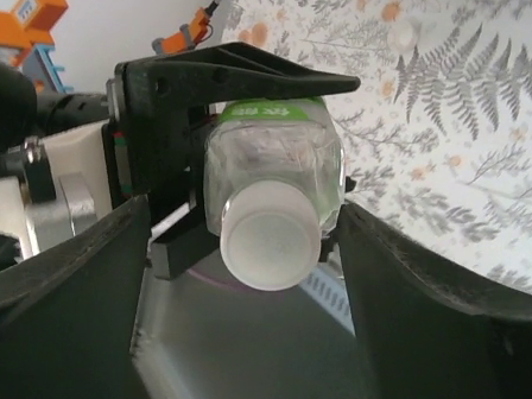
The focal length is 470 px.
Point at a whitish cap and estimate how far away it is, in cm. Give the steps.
Location: (270, 245)
Endpoints: (270, 179), (270, 290)
Size in the image = 290 - 179 = 111 px
True size ~ 3.4 cm
Distance from the camera = focal length * true size / size in the image = 470 * 3.4 / 111 = 14.4 cm
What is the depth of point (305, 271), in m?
0.143
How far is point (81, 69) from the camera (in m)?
0.727
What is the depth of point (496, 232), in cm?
39.5
